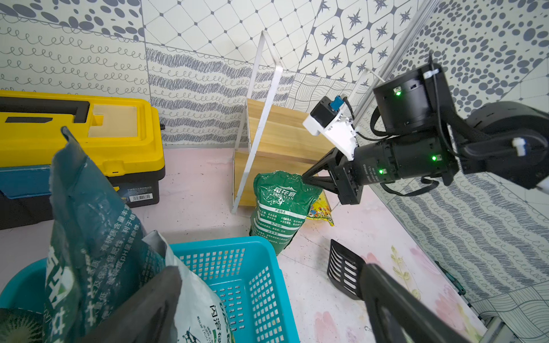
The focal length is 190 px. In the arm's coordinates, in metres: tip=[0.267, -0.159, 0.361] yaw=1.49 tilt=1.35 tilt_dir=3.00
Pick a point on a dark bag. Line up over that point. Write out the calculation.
Dark bag: pixel (89, 208)
Where the gripper would land: below the image
Error right in the image ≈ -0.128 m
Error up in the image ≈ 0.053 m
Image right, in the arm's axes = (cos(yaw), sin(yaw)) = (cos(1.49), sin(1.49)) = (0.081, 0.997)
Image up, in the arm's axes = (-sin(yaw), cos(yaw)) = (-0.997, 0.081)
Move = error right * image right + error up * image up = -0.128 * (0.081, 0.997) + 0.053 * (-0.997, 0.081) = (-0.063, -0.123) m
Target = tip + move = (0.267, -0.159) + (-0.063, -0.123) = (0.204, -0.282) m
Distance to move = sqrt((-0.063)^2 + (-0.123)^2) = 0.138 m
Lined up before moving (within 0.02 m)? 0.138 >= 0.02, so no
